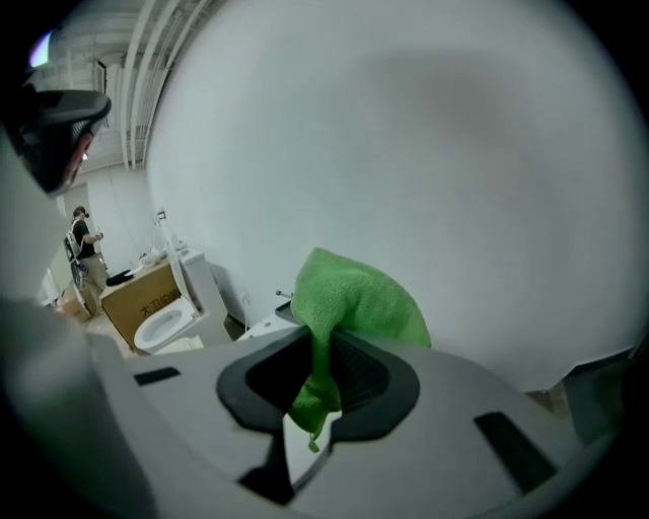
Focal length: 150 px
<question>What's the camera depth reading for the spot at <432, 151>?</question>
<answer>~209 mm</answer>
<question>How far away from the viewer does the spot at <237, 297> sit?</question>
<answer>~845 mm</answer>
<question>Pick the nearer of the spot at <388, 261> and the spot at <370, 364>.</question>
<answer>The spot at <370, 364></answer>
